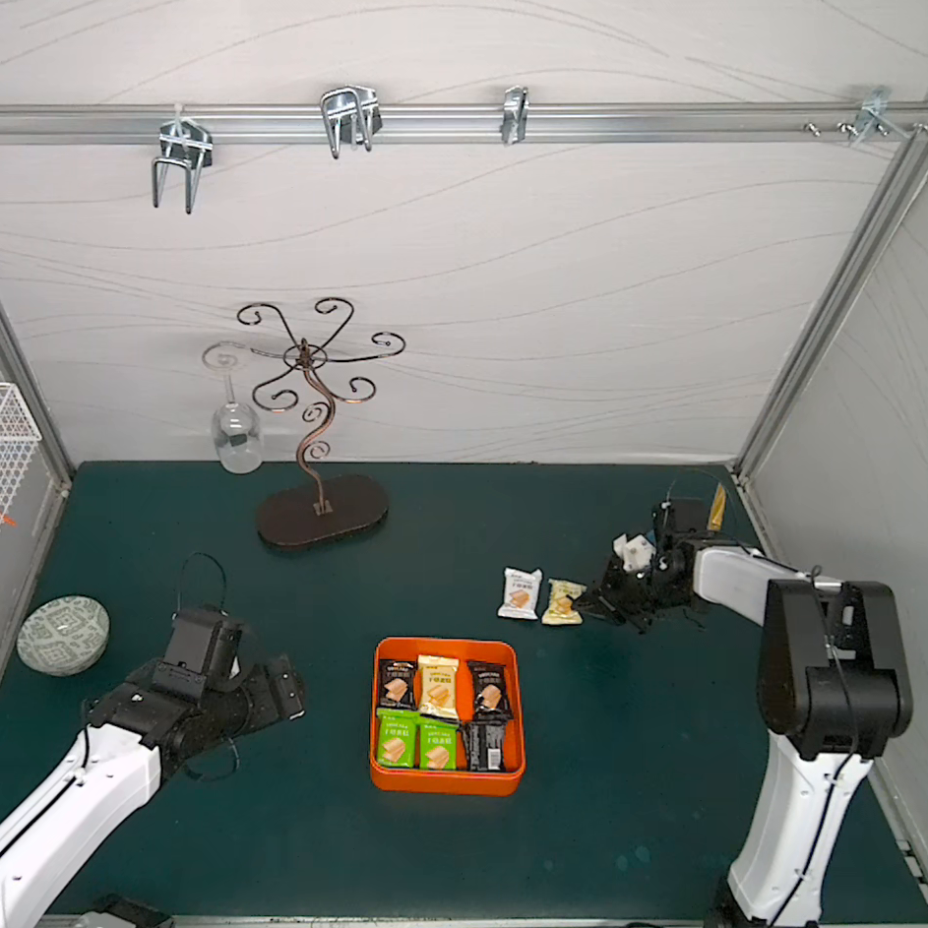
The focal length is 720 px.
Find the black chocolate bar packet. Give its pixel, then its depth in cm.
(485, 731), 89.9 cm
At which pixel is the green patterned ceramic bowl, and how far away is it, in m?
(59, 637), 1.001 m
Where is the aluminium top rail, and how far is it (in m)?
(835, 119), 0.811 m
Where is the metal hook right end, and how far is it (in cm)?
(874, 121), 78.0 cm
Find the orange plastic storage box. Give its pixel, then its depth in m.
(435, 781), 0.874 m
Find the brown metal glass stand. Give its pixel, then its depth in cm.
(351, 510), 116.8 cm
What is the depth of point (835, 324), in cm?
103.4
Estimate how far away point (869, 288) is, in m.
0.973
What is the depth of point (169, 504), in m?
1.183
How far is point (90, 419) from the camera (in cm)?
117.2
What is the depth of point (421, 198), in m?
0.921
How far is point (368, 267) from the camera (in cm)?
98.9
